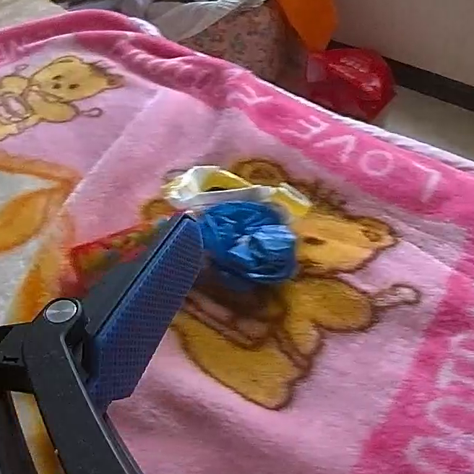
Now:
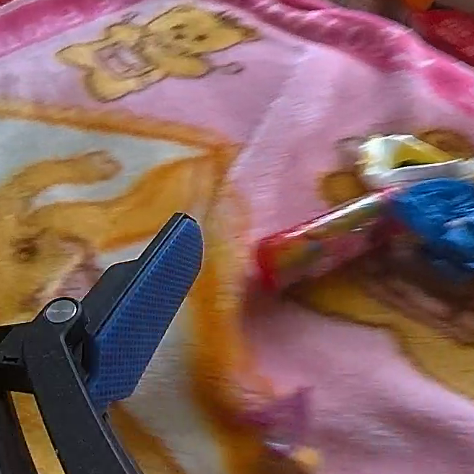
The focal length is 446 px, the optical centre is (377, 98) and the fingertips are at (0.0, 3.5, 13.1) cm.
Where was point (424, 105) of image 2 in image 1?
[247, 138]
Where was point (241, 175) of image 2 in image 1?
[74, 201]
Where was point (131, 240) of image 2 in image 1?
out of view
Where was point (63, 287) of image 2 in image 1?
out of view
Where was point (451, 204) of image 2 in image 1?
[245, 222]
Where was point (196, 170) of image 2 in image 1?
[49, 198]
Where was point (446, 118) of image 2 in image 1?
[266, 148]
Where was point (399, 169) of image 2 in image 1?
[204, 193]
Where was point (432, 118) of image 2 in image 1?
[252, 149]
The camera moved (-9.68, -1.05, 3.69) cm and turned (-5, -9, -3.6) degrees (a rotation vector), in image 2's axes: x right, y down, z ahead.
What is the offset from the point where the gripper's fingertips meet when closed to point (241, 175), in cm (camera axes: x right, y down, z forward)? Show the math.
Same point in image 1: (74, 201)
Lens distortion: too large to triangulate
Estimated depth ~ 26.7 cm
Right of the camera ~ -8.5 cm
Down from the camera ~ 4.9 cm
From the fingertips = (right, down, depth) - fingertips = (-8.5, 4.9, 26.7) - (0.0, 3.5, 13.1) = (-8.5, 1.4, 13.6) cm
Is that point where the fingertips would close? no
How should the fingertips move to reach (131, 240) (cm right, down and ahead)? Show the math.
Same point in image 1: out of view, so can't triangulate
Estimated depth ~ 22.6 cm
Right of the camera ~ -14.6 cm
Down from the camera ~ 8.4 cm
From the fingertips = (right, down, depth) - fingertips = (-14.6, 8.4, 22.6) - (0.0, 3.5, 13.1) = (-14.6, 4.9, 9.5) cm
Is that point where the fingertips would close? no
